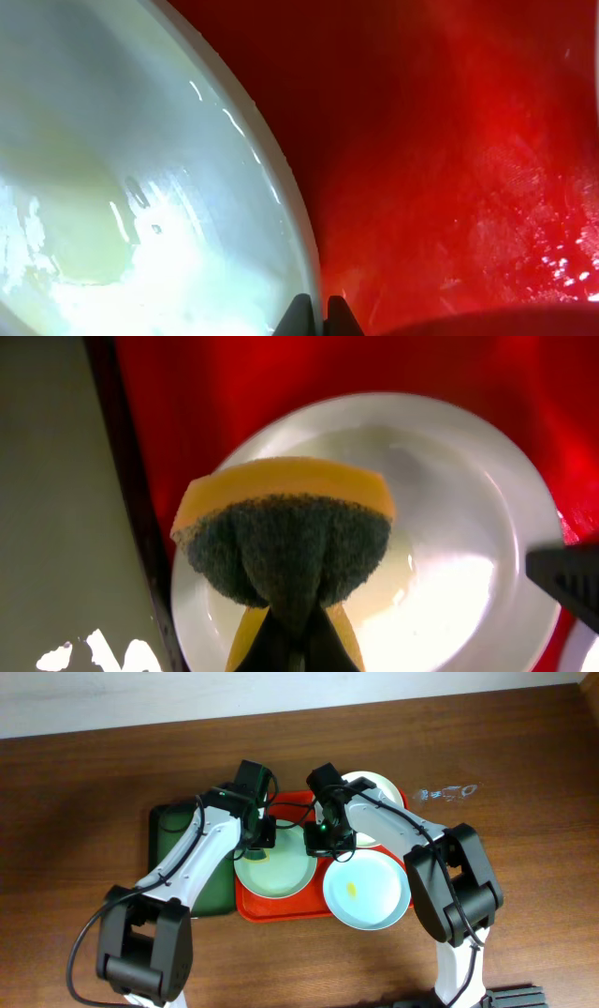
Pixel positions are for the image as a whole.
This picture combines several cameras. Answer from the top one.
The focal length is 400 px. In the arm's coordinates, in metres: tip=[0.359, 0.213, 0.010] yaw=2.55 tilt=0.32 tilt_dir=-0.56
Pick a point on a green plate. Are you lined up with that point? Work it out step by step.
Green plate: pixel (113, 195)
Going straight down, the gripper lands at: (334, 273)
Offset right in the image ≈ -0.069 m
Offset up in the image ≈ 0.014 m
Image right, in the arm's axes = (cos(yaw), sin(yaw)) = (cos(2.55), sin(2.55)) = (-0.830, 0.558)
Image up, in the arm's axes = (-sin(yaw), cos(yaw)) = (-0.558, -0.830)
Move = offset right × image right + offset up × image up = -0.069 × (-0.830, 0.558) + 0.014 × (-0.558, -0.830) = (0.049, -0.050) m
Target = tip + move = (0.359, 0.213) + (0.049, -0.050) = (0.408, 0.163) m
Distance to move = √(0.049² + (-0.050)²) = 0.070 m
Lined up (within 0.02 m)? 0.070 ≥ 0.02, so no
